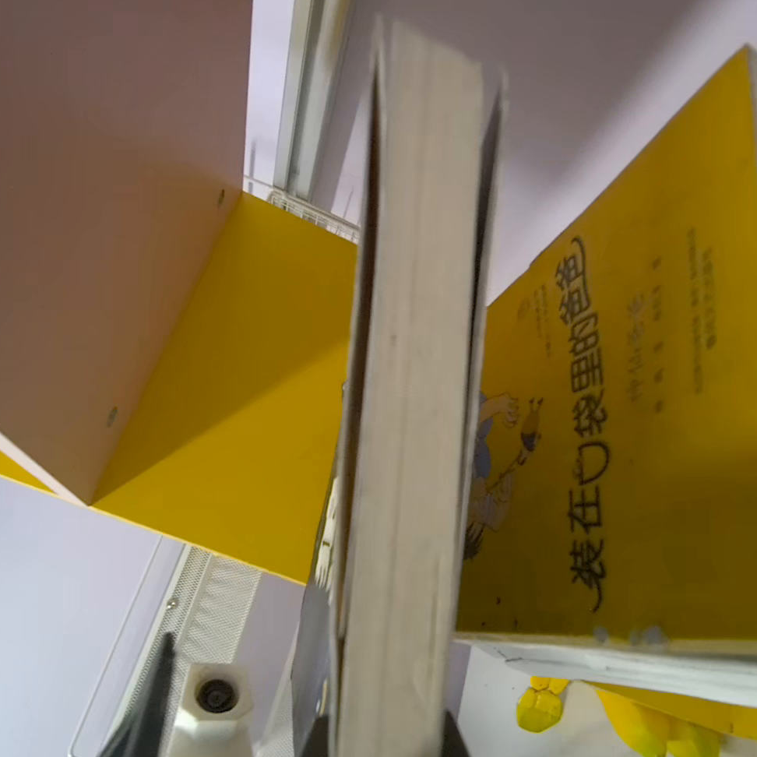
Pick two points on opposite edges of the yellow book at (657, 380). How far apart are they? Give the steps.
Real size ≈ 14.3 cm
Endpoints: (653, 647), (662, 130)
Apparent size = √((662 − 653)² + (647 − 130)²) = 517 px
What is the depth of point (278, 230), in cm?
32.6
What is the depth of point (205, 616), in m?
0.548
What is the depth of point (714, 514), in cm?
11.3
